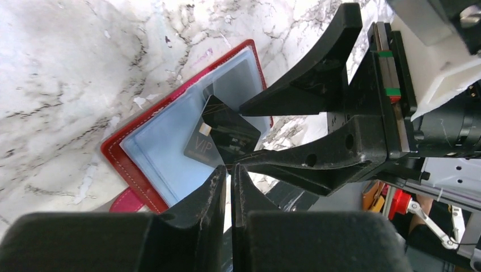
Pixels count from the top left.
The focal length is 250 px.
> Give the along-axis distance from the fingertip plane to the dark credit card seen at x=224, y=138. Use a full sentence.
Only counting the approach direction, the dark credit card seen at x=224, y=138 is forward of the fingertip plane by 6.2 cm.
